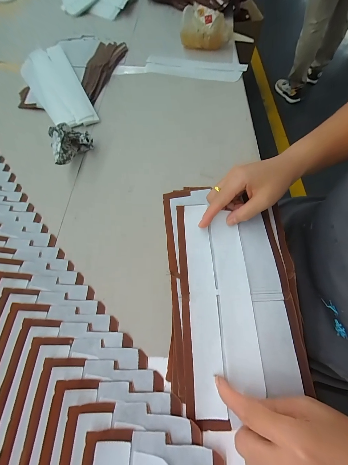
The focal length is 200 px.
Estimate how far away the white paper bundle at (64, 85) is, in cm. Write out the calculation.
Edge pixels: (35, 50), (76, 126)
Real size ~ 17.7 cm
Apparent size = sqrt((76 - 35)**2 + (126 - 50)**2) = 86 px
Distance = focal length * real size / apparent size = 200 * 17.7 / 86 = 41.2 cm
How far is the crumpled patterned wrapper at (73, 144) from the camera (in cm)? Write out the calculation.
Edge pixels: (51, 144), (93, 144)
Real size ~ 6.9 cm
Apparent size = 93 - 51 = 42 px
Distance = focal length * real size / apparent size = 200 * 6.9 / 42 = 32.9 cm
